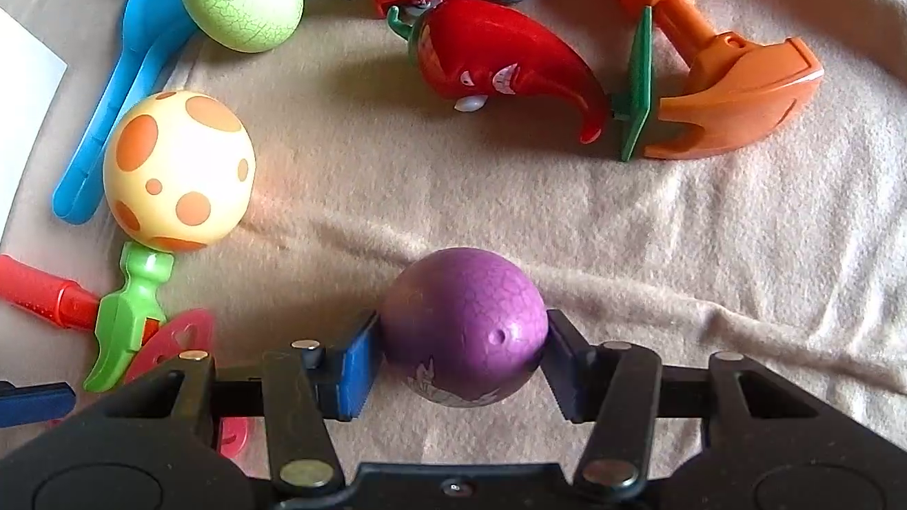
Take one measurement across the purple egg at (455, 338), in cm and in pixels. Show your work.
Actual size: about 3.4 cm
Opposite edges: (429, 385), (501, 256)
Size in pixels = sqrt((501 - 429)^2 + (385 - 256)^2) = 148 px
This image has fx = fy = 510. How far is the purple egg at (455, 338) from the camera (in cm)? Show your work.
Depth = focal length * actual size / size in pixels = 510 * 3.4 / 148 = 11.7 cm
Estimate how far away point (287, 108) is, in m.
0.21
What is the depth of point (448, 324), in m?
0.11
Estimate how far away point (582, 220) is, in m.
0.18
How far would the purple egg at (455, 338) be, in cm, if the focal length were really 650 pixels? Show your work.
Depth = focal length * actual size / size in pixels = 650 * 3.4 / 148 = 14.9 cm
